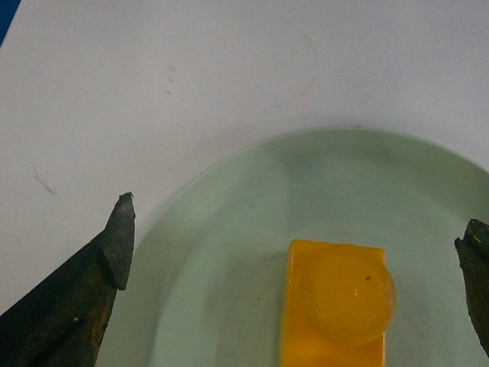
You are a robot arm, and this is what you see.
In tool terms, how much left/right and up/down until the tool tip points at the yellow block at (337, 321)?
A. right: 0.5 in, then up: 0.9 in
B. right: 0.5 in, then down: 0.9 in

B

my fingertips and the green plate at (220, 232): how far apart?
A. 4.9 in
B. 2.7 in

B

What distance is the yellow block at (337, 321) from the camera at?
A. 4.1 in
B. 2.4 in
C. 1.4 in

A

